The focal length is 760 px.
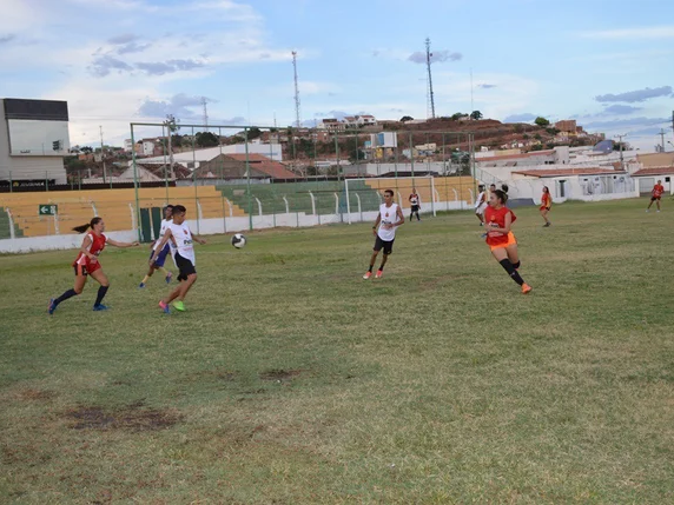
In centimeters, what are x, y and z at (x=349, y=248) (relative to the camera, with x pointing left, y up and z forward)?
(-41, 12, 2517)

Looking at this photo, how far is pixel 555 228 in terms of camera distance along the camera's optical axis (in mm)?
29647

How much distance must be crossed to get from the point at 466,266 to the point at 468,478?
1291 cm

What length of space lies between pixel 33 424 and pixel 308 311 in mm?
6056

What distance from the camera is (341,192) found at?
48.1 metres

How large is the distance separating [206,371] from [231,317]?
3755 mm

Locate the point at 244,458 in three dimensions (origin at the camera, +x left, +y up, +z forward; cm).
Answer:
(66, -148, 549)

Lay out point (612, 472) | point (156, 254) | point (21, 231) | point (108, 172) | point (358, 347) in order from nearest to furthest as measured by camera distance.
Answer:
point (612, 472) < point (358, 347) < point (156, 254) < point (21, 231) < point (108, 172)

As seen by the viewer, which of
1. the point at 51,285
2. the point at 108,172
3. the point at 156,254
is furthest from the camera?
the point at 108,172

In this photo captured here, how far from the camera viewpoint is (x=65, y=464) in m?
5.56

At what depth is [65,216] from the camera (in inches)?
1513

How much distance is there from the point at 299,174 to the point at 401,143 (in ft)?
24.9

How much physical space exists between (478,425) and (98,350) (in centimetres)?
580

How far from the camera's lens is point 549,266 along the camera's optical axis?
16.5 m

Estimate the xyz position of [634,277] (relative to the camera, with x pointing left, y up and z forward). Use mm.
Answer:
(-5467, -454, 13993)

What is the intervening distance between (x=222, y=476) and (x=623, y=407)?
3280mm

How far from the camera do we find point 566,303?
11.6 metres

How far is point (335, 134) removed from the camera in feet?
154

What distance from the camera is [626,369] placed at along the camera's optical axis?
7.43m

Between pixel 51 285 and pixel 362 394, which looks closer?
pixel 362 394

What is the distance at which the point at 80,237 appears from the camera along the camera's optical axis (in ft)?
125

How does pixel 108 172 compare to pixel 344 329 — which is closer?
pixel 344 329

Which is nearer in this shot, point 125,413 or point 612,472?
point 612,472
